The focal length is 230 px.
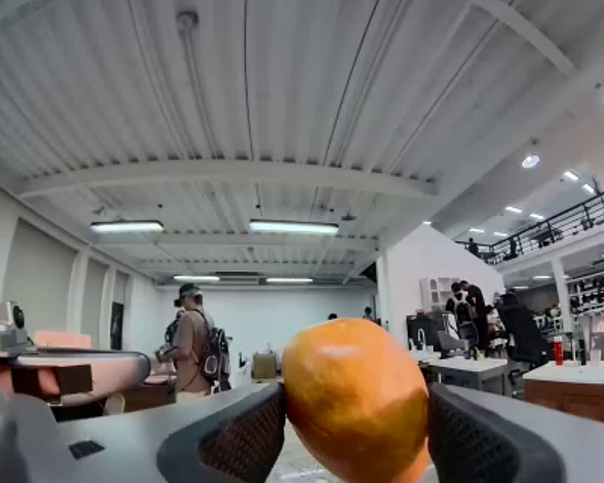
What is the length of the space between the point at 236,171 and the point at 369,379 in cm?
247.5

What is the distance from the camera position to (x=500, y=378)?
1494 millimetres

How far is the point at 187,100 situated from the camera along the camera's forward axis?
1718mm

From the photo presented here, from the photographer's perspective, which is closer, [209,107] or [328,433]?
[328,433]

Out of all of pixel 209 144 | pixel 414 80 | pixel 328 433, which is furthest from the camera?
pixel 209 144

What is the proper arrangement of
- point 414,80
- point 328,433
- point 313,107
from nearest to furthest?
1. point 328,433
2. point 414,80
3. point 313,107

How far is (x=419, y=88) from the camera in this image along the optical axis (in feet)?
4.890

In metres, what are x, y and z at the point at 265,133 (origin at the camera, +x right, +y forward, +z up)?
(-0.347, 2.031, 0.957)

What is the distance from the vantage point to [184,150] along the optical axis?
7.314 ft

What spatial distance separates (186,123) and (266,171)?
860mm

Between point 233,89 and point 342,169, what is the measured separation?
1.305m

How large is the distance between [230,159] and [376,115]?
4.806ft

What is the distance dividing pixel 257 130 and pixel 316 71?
28.97 inches

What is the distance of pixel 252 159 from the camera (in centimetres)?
235.8

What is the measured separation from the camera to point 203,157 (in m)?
2.333

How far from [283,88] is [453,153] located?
181.1 centimetres

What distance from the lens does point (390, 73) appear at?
1422mm

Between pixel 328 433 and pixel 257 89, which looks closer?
pixel 328 433

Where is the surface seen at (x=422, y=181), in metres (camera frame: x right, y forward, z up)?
(1.445, 2.587, 0.777)

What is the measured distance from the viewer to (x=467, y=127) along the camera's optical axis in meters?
1.747

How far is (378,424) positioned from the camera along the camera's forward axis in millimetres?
70

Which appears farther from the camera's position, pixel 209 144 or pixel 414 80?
pixel 209 144

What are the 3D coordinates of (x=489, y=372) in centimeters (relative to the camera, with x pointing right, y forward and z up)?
(172.3, 148.6, -120.5)
